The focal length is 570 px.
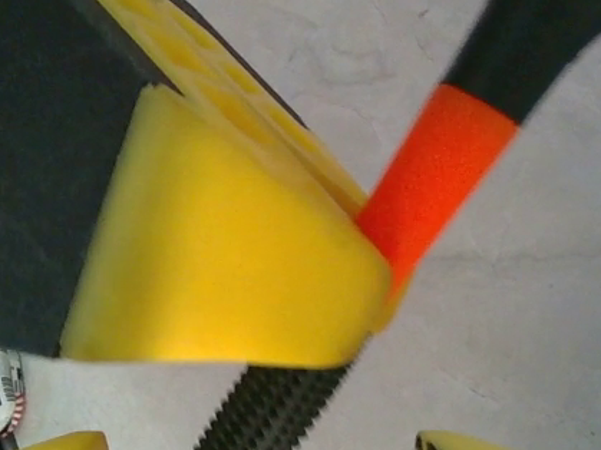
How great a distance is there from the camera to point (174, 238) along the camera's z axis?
2.40 inches

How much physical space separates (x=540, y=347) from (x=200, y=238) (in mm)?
283

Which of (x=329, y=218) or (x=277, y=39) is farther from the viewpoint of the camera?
(x=277, y=39)

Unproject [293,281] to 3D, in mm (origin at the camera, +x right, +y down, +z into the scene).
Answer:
(-1, 7, 68)

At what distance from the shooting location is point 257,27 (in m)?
0.520

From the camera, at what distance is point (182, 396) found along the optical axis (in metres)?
0.418

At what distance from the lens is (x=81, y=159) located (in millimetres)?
61

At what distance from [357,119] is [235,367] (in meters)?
0.201

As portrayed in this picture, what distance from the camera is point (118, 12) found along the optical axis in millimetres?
69

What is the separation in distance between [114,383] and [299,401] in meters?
0.430

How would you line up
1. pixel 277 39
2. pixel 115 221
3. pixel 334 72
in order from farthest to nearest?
pixel 277 39 > pixel 334 72 > pixel 115 221

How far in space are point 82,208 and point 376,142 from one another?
0.355 meters

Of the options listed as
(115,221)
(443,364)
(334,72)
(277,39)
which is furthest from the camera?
(277,39)

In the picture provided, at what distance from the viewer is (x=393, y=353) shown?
1.125 feet

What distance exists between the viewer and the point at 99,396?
46.8cm

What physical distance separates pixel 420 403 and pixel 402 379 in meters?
0.018

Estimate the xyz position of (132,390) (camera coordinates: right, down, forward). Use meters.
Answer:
(-0.138, 0.137, 0.449)

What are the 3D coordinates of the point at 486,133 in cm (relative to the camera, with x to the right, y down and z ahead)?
(2.2, -1.1, 6.9)

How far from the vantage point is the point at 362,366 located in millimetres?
351

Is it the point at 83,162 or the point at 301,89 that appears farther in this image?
the point at 301,89

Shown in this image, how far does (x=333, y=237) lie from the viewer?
2.69 inches

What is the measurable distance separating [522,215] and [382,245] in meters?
0.281
